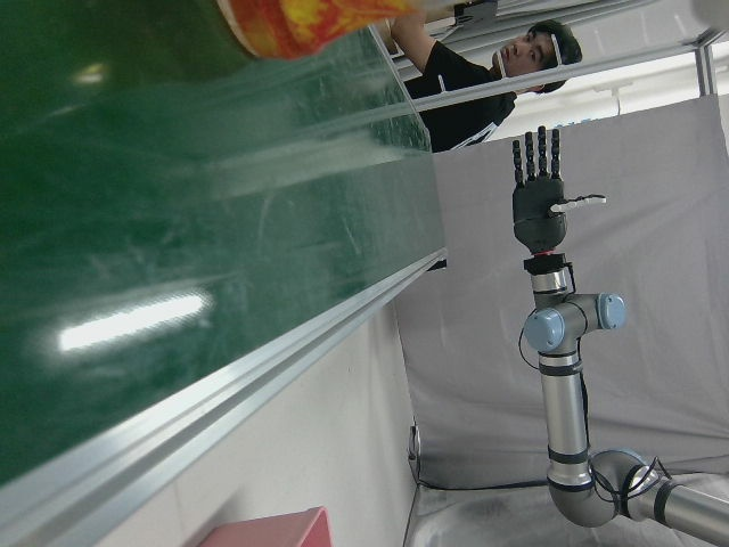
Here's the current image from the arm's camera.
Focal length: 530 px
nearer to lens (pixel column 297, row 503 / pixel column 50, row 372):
pixel column 50, row 372
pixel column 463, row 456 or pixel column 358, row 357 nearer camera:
pixel column 358, row 357
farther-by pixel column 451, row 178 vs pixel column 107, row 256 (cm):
140.2
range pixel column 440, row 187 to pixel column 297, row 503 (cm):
104.2
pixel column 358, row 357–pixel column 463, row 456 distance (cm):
68.2
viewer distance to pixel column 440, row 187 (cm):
151.7
